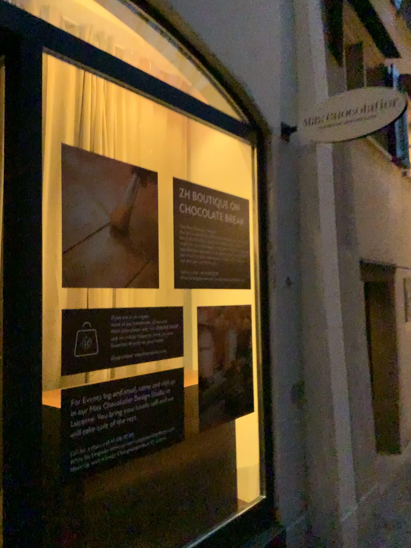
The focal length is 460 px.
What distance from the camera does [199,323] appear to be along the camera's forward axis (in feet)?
7.29

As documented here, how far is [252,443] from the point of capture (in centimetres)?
275

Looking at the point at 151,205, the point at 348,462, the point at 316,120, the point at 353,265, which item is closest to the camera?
the point at 151,205

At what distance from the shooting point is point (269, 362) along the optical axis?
2.66 m

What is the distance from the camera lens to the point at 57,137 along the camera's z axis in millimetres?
2416

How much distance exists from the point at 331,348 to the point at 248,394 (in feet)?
2.33

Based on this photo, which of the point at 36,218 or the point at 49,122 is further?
the point at 49,122

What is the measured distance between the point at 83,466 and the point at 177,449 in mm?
571

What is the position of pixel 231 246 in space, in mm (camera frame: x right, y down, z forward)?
(144, -119, 2479)

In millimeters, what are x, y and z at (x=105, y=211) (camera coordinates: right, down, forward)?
(-394, -222, 1805)

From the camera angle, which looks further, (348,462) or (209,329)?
(348,462)

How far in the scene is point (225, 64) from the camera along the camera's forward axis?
240cm

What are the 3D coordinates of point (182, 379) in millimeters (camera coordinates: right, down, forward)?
(-104, 508, 2094)

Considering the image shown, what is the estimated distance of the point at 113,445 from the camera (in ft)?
5.79

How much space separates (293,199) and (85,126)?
132 centimetres

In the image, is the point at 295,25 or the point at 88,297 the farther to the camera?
the point at 295,25

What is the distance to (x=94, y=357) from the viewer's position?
172 centimetres

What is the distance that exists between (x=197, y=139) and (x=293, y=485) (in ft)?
7.64

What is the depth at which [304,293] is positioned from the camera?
9.51 feet

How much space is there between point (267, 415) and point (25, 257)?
1.71m

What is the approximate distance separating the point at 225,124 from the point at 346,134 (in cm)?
70

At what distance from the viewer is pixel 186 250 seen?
7.14 ft

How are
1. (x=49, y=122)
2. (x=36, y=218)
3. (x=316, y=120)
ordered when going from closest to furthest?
(x=36, y=218) → (x=49, y=122) → (x=316, y=120)
